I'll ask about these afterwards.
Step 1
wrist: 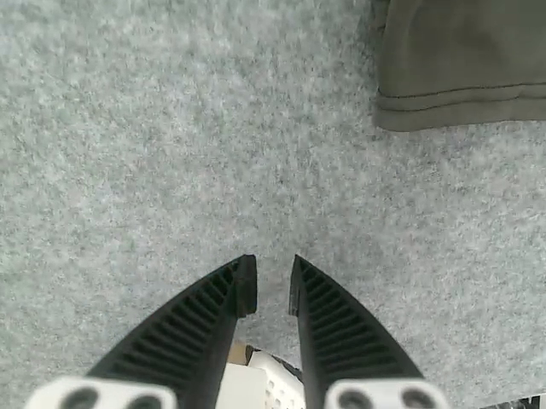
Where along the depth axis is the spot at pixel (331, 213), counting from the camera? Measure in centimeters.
Approximately 22.7 centimetres.
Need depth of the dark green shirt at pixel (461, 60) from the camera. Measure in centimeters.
Approximately 17.8 centimetres.
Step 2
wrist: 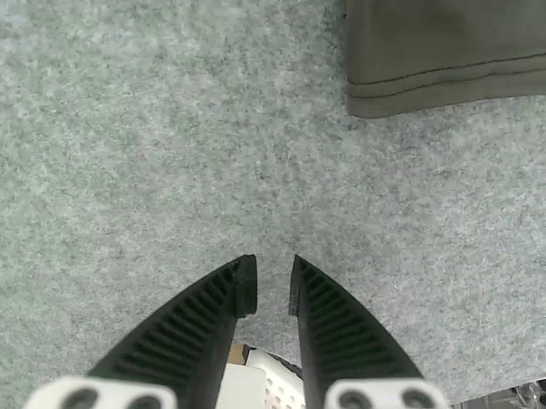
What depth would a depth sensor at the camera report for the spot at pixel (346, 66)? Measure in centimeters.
Approximately 18.2 centimetres.
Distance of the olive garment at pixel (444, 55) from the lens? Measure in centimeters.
Approximately 18.0 centimetres.
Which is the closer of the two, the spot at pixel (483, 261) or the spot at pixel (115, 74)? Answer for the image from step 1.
The spot at pixel (115, 74).
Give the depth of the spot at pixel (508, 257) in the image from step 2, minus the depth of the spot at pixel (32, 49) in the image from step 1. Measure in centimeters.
4.3 centimetres.
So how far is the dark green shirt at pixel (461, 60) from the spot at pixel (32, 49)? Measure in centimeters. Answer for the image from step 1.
Approximately 21.1 centimetres.
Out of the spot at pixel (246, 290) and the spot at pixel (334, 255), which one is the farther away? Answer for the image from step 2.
The spot at pixel (334, 255).
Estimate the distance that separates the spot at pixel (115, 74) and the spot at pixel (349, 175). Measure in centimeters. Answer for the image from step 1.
Approximately 13.6 centimetres.
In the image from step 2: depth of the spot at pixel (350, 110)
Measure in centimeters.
Approximately 19.4 centimetres.
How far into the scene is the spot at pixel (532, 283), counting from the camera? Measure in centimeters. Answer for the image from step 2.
Approximately 24.5 centimetres.
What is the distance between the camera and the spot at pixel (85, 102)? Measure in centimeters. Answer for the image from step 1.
Approximately 20.6 centimetres.
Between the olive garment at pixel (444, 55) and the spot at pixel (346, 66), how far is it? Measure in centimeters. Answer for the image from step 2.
Approximately 4.5 centimetres.
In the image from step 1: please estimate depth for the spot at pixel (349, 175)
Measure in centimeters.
Approximately 21.8 centimetres.
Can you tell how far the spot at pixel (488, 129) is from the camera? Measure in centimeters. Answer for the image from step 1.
Approximately 20.8 centimetres.
